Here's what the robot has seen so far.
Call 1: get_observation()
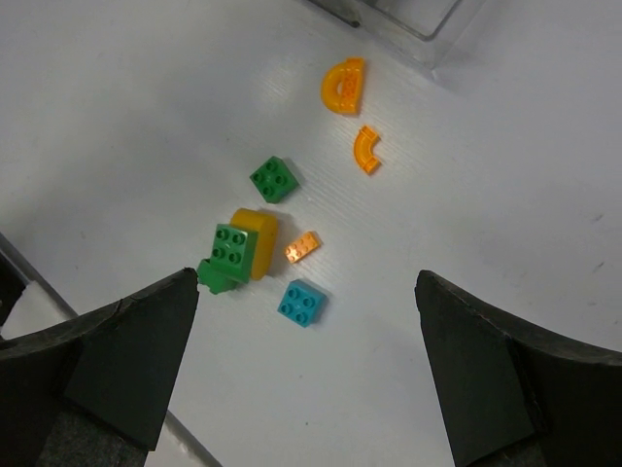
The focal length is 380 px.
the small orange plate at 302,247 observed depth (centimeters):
35.4
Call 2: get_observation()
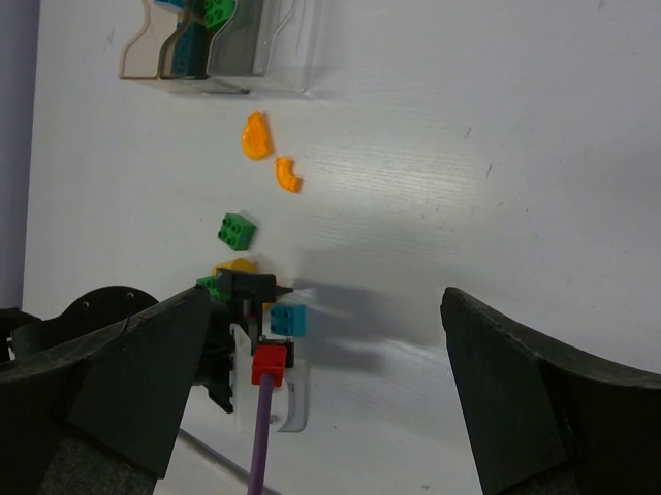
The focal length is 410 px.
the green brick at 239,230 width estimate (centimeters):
3.7
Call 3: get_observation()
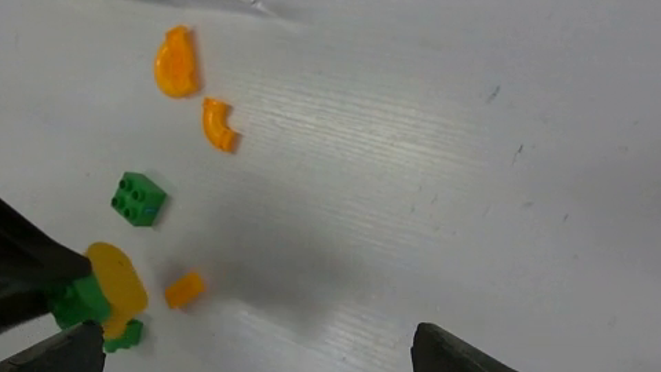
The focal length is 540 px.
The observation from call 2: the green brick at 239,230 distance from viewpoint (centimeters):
44.2
